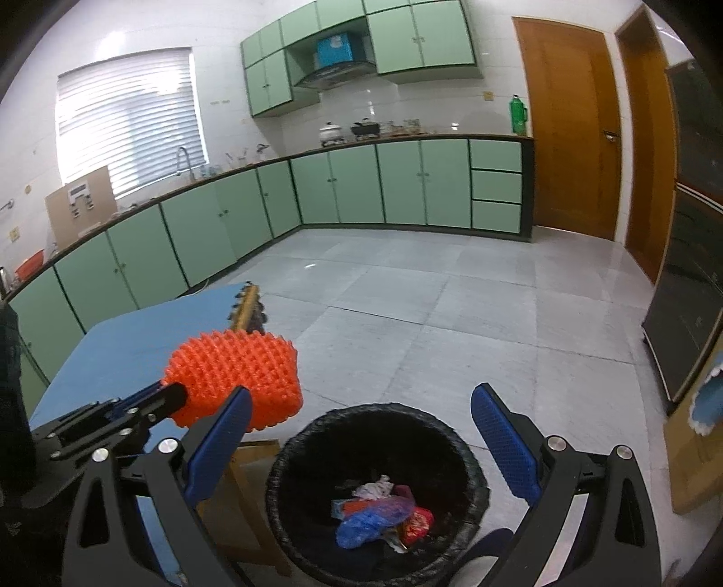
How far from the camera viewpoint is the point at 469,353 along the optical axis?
0.969m

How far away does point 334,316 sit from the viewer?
4.293 ft

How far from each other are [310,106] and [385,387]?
2.980 m

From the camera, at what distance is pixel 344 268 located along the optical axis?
5.761 feet

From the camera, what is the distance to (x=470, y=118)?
185.6cm

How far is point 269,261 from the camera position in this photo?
2093mm

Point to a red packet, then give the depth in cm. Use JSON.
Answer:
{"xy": [418, 523], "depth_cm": 42.6}

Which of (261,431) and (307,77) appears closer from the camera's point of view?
(261,431)

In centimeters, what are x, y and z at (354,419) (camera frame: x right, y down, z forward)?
(-1.4, 20.2, 47.5)

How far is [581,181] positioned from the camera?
1633 millimetres

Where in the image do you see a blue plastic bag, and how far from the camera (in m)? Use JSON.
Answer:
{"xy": [367, 525], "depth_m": 0.400}

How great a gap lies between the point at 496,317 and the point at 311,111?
2815mm

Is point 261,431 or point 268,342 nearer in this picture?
point 268,342

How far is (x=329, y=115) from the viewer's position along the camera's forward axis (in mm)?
2407

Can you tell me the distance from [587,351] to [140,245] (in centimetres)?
246.6

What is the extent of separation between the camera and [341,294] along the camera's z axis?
58.26 inches

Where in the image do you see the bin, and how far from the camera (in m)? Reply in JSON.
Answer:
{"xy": [288, 456], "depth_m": 0.409}

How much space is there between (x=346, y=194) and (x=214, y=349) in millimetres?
2327

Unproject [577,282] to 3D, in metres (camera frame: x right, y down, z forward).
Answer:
(1.235, -0.145, 1.236)

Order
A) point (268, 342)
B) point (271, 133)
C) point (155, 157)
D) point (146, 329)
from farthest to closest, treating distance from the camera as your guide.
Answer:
point (271, 133)
point (155, 157)
point (146, 329)
point (268, 342)
